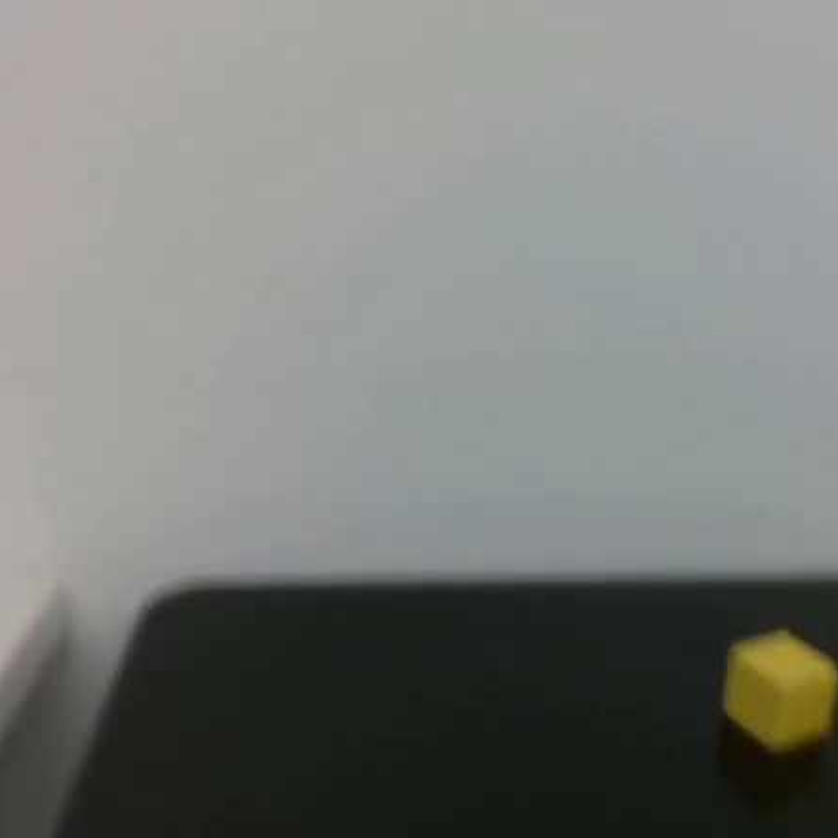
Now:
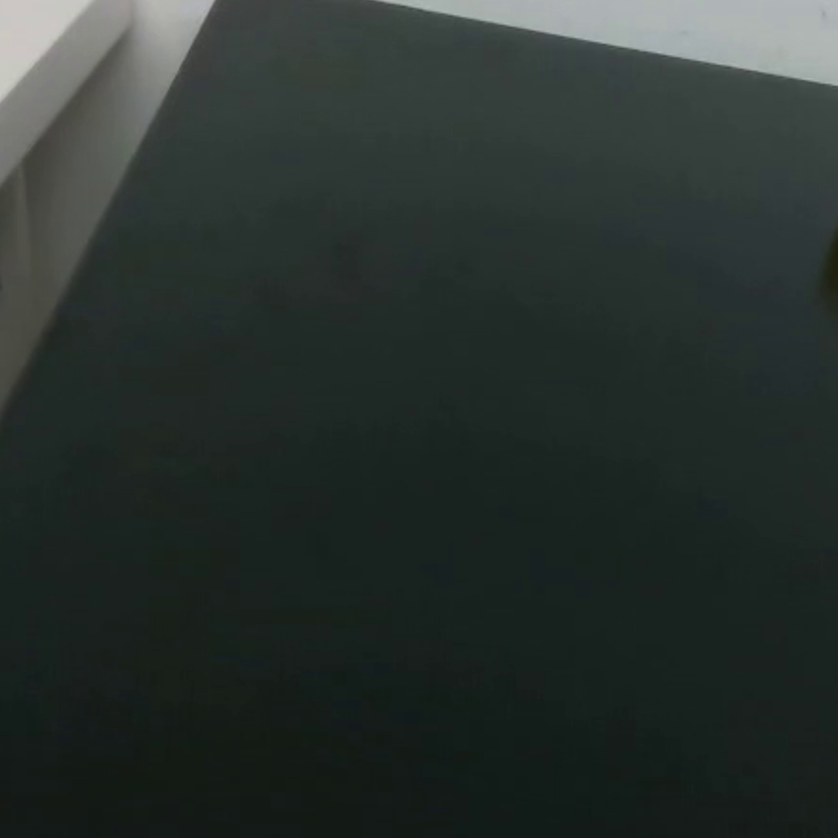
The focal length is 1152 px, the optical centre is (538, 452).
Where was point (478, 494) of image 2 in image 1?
out of view
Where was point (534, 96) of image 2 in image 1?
[431, 647]
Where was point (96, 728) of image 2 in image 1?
out of view
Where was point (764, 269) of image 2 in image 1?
[655, 799]
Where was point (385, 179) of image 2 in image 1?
[299, 779]
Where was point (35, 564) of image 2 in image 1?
out of view
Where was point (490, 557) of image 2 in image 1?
out of view
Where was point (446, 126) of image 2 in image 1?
[353, 702]
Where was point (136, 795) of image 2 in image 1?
out of view
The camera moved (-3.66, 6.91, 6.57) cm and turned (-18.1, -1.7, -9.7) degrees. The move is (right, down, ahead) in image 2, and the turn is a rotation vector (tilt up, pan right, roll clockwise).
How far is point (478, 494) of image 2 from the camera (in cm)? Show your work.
In image 1: out of view, so can't triangulate
Depth ≈ 32.9 cm
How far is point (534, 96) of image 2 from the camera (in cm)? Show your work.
In image 1: (431, 647)
Lens distortion: small
With the camera's turn undone = (431, 647) rotated by (18.1, 1.7, 9.7) degrees = (465, 264)
Shift in y = 264 − 96 = 168 px
Pixels from centre = 264 − 452 = -188 px
Depth = (focal length × move down − pixels from centre × move ahead) / shift = (1152 × 6.91 − (-188) × 6.57) / 168 = (7960.32 − (-1235.16)) / 168 = 9195.48 / 168 = 54.7 cm
